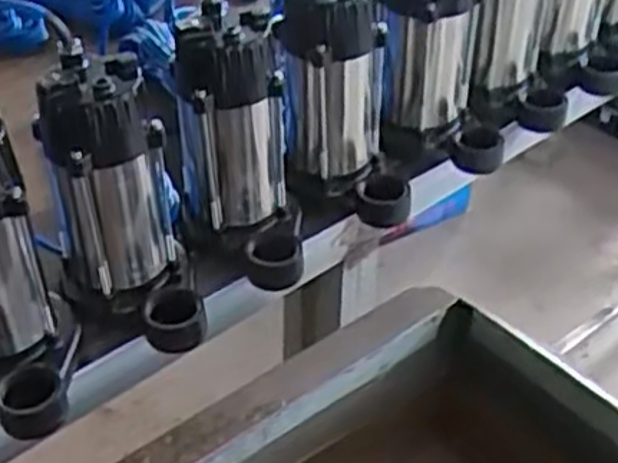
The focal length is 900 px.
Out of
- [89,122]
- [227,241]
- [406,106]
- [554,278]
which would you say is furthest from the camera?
[554,278]

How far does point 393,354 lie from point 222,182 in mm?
235

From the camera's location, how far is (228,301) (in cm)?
89.7

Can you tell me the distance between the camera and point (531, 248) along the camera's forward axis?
2.200 m

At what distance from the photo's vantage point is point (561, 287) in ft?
7.049

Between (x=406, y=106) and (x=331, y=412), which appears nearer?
(x=331, y=412)

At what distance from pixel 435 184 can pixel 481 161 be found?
5.7 cm

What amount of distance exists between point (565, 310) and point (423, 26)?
1.294 metres

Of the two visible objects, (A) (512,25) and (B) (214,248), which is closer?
(B) (214,248)

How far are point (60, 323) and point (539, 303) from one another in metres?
1.529

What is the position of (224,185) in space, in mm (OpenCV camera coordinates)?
(-84, -46, 895)

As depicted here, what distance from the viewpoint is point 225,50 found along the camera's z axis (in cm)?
77.7

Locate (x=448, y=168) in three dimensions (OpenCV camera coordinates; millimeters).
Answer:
(157, -71, 1034)

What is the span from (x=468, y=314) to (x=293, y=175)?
0.771 feet

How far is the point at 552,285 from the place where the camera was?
2156mm

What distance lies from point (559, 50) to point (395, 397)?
0.558 m

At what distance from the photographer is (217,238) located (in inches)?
36.01

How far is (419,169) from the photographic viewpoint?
1074 mm

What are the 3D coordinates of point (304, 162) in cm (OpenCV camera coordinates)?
(-0.5, -7.6, 99.2)

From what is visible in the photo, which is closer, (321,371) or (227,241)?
(321,371)

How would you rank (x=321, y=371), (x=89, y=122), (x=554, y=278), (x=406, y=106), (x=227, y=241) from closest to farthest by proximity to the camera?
(x=89, y=122) → (x=321, y=371) → (x=227, y=241) → (x=406, y=106) → (x=554, y=278)

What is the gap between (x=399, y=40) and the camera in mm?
994

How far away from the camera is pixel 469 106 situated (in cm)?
111.2
